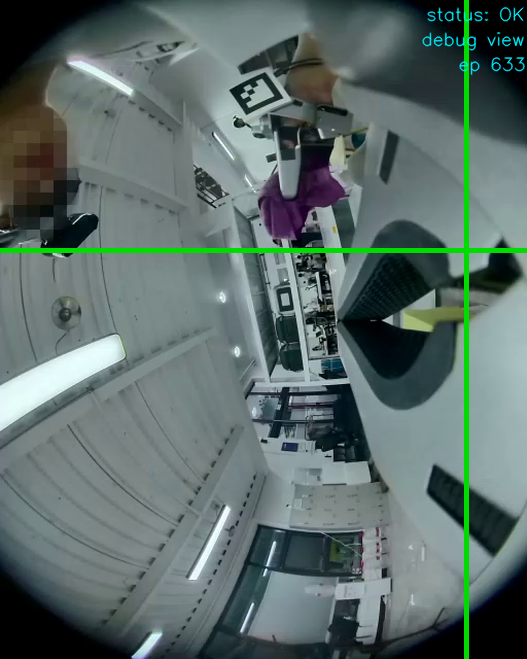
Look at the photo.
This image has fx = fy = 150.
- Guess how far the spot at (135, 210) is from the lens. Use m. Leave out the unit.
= 1.25
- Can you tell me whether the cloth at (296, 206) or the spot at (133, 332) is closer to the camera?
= cloth at (296, 206)
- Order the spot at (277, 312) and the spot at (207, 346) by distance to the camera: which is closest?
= spot at (277, 312)
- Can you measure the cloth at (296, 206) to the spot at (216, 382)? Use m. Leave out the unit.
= 2.61
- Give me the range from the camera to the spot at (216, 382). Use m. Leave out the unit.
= 2.42
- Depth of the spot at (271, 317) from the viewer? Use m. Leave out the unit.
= 2.11
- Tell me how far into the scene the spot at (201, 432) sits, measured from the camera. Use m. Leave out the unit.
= 1.87
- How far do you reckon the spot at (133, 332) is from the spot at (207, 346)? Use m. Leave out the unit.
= 1.19
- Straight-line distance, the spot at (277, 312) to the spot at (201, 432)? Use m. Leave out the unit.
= 1.96
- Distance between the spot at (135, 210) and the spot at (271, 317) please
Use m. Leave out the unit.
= 2.19
